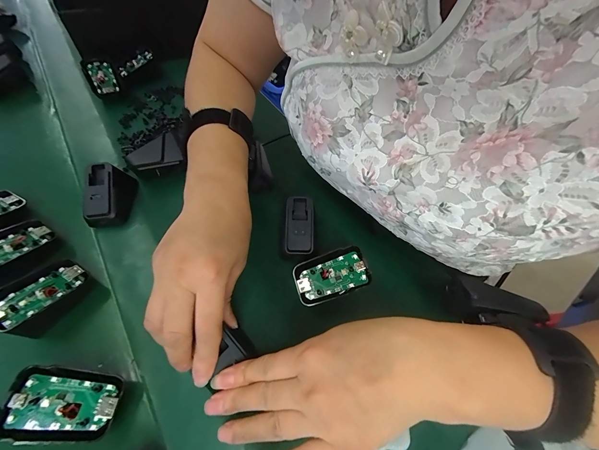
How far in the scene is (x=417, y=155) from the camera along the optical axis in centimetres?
16.8

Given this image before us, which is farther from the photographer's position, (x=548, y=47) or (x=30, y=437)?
(x=30, y=437)

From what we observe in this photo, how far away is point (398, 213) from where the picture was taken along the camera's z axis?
0.640ft

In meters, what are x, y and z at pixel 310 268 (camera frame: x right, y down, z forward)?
(0.011, 0.043, 0.264)

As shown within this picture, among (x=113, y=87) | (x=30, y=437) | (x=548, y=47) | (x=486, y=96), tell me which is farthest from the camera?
(x=113, y=87)

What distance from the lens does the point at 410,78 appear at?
16.0cm

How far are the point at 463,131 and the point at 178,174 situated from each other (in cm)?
31.2

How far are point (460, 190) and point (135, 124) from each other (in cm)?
43.4

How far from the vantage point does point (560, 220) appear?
5.12 inches

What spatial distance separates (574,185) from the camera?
122 millimetres

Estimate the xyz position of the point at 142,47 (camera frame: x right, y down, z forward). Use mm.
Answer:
(-259, -292, 442)

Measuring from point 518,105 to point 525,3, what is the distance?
0.143ft

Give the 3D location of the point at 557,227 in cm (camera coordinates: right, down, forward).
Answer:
(12.8, 0.1, 13.2)

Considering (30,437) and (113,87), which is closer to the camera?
(30,437)

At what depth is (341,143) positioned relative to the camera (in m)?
0.204

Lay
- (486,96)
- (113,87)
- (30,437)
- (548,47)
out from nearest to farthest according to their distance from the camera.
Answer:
1. (548,47)
2. (486,96)
3. (30,437)
4. (113,87)

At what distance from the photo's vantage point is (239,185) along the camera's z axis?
230 mm

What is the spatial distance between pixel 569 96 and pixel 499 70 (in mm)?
32

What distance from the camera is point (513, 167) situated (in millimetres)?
131

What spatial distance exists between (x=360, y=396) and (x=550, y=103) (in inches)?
7.04

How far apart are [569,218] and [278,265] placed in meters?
0.226

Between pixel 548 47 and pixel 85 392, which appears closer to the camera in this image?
pixel 548 47

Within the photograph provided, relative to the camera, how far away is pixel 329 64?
19.0 cm
